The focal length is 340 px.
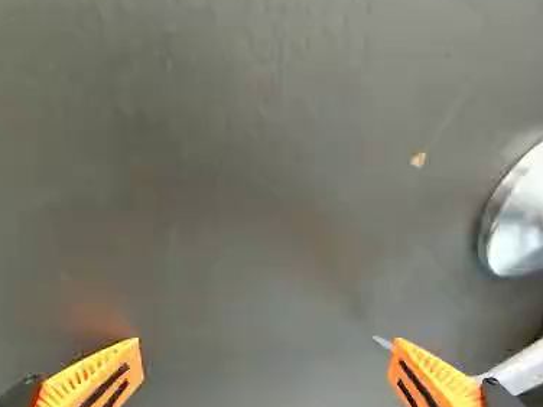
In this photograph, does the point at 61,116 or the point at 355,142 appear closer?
the point at 61,116

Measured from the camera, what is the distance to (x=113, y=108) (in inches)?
4.41

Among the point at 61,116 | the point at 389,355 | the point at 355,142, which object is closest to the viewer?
the point at 61,116

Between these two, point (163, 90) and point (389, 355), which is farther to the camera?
point (389, 355)

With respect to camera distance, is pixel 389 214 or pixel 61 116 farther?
pixel 389 214

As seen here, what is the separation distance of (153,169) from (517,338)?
0.921 ft

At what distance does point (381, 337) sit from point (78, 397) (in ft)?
0.532

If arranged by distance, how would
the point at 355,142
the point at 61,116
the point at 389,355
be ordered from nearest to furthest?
the point at 61,116 → the point at 355,142 → the point at 389,355

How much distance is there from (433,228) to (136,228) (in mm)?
141

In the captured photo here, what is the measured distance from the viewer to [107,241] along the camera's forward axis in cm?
12.6

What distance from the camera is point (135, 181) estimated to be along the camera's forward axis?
0.122 meters

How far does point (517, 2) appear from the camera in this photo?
5.67 inches

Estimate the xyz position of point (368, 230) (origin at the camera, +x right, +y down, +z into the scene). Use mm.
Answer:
(45, 13, 163)

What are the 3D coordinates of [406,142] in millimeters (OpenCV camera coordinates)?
(55, -24, 152)

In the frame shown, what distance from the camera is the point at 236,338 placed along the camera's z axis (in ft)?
0.535

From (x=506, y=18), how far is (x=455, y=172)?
2.30 inches

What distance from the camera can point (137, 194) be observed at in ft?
0.406

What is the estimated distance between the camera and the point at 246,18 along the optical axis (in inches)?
4.56

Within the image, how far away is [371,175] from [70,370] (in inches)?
5.97

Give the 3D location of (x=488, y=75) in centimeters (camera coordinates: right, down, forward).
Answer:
(8.6, -4.9, 15.3)

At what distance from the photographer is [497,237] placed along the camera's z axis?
18.2 cm

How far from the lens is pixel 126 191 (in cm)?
12.2

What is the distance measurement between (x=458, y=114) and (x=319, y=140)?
0.062 m
